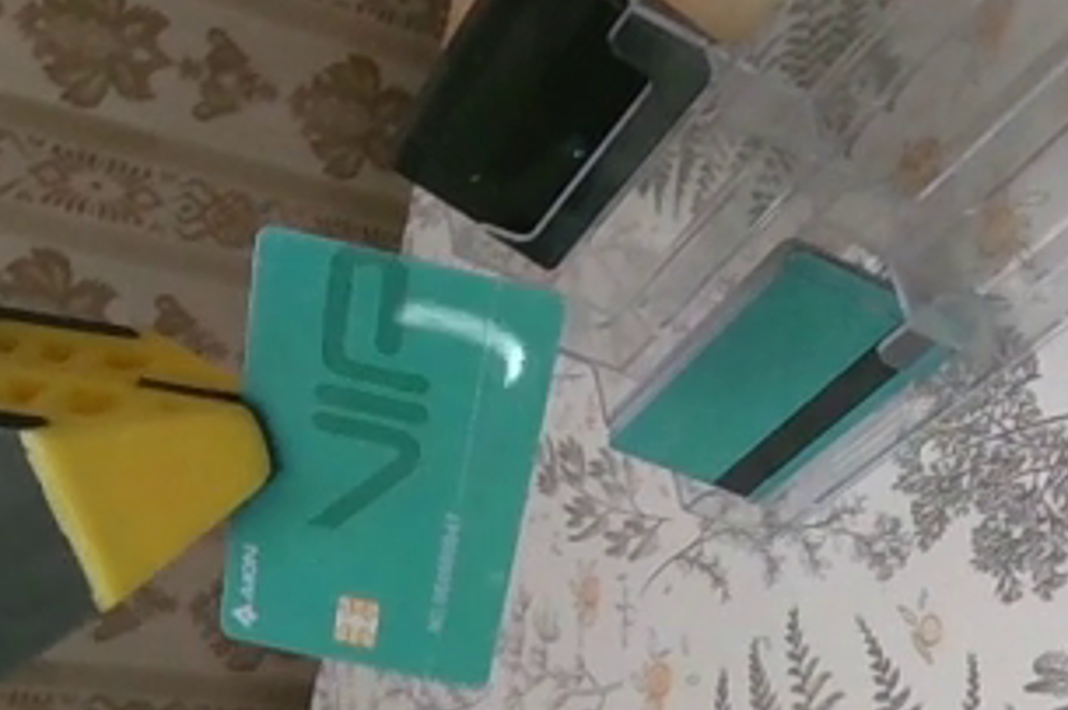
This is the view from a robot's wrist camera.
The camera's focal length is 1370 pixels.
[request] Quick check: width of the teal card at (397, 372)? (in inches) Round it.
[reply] About 2 inches.
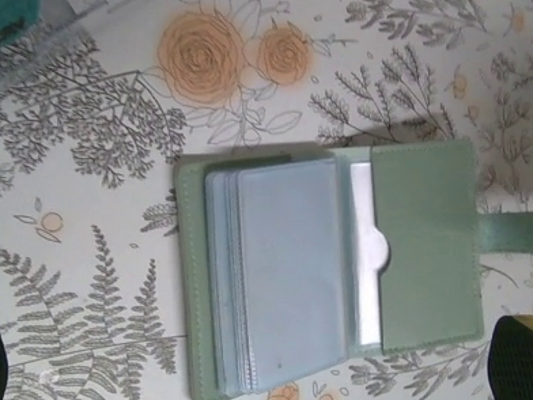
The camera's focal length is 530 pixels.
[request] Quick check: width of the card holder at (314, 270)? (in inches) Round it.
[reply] About 4 inches.
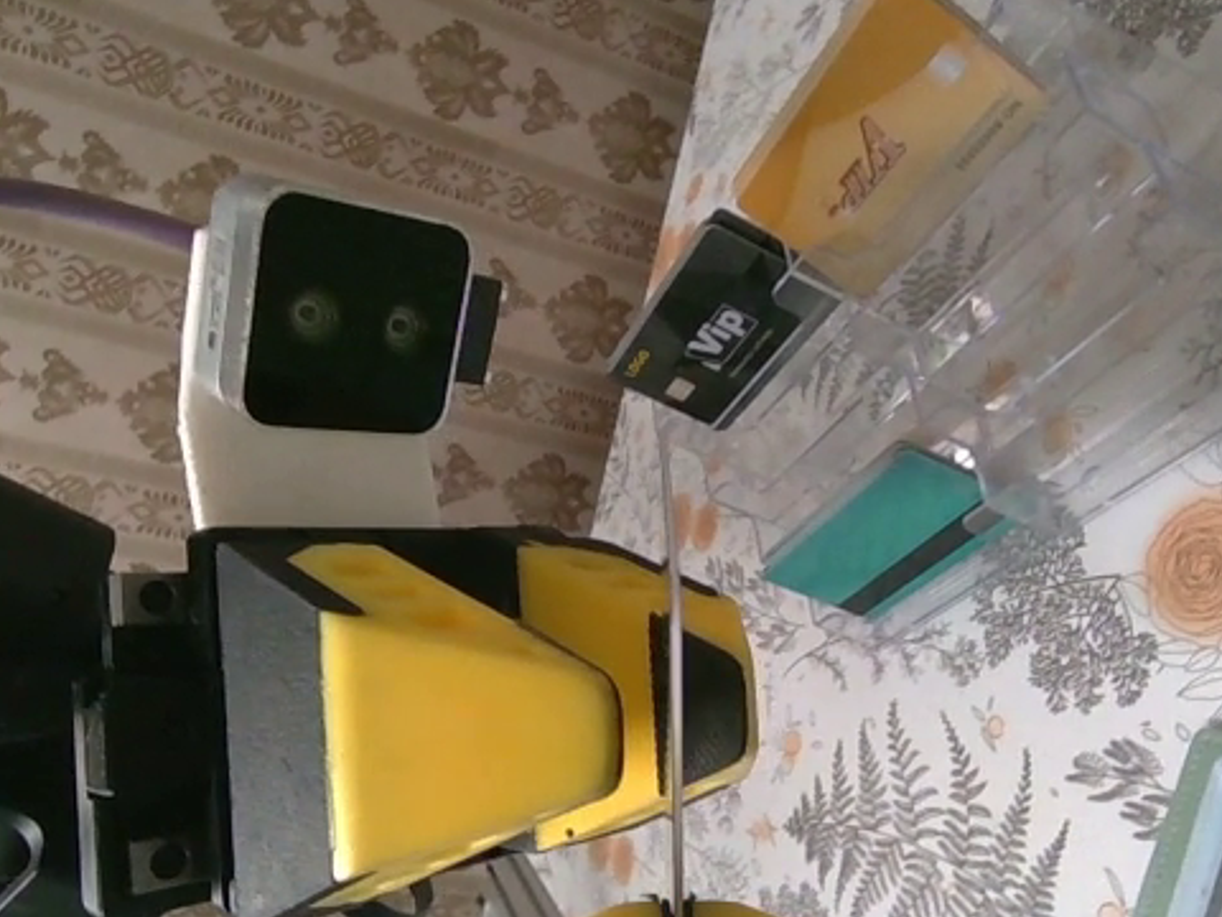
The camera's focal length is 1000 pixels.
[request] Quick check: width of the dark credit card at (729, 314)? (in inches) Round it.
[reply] About 2 inches.
